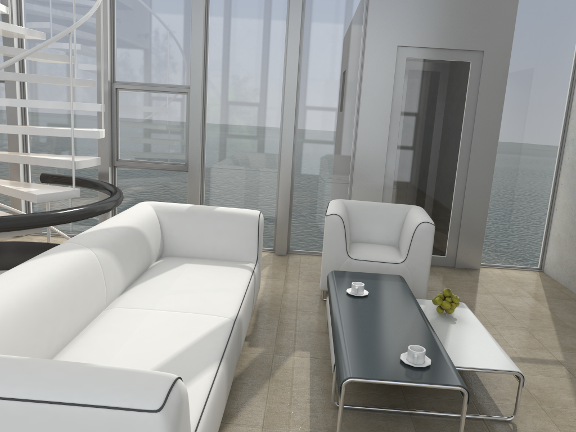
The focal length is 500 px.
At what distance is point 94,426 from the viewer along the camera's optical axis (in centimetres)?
124

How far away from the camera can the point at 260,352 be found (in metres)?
3.01

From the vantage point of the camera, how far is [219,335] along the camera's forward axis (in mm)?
2350

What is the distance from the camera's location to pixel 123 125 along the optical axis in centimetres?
502

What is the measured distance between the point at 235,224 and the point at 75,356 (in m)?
1.67

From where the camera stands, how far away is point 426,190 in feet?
16.2

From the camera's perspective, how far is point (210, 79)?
4.89m

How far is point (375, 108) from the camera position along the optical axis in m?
4.77

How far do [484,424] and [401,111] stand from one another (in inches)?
123

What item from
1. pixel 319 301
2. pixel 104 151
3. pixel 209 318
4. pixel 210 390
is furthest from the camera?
pixel 104 151

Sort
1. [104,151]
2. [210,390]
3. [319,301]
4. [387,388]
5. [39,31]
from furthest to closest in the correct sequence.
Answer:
1. [104,151]
2. [39,31]
3. [319,301]
4. [387,388]
5. [210,390]

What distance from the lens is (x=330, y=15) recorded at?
473 cm

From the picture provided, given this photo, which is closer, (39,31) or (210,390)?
(210,390)

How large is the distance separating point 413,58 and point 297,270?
2.27 m

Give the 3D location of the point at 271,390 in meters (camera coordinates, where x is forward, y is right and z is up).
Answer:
(2.60, -0.09, -0.91)

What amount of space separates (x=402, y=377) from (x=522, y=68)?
3.83m

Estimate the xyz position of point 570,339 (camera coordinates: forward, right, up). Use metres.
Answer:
(3.48, 1.97, -0.86)

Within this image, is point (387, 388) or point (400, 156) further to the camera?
point (400, 156)

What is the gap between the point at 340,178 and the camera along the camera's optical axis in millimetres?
5032

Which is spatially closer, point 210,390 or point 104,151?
point 210,390

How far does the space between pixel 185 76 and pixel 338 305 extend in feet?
10.2

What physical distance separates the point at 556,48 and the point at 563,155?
102cm

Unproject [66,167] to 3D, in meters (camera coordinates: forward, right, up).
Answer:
(3.54, -1.57, 0.35)
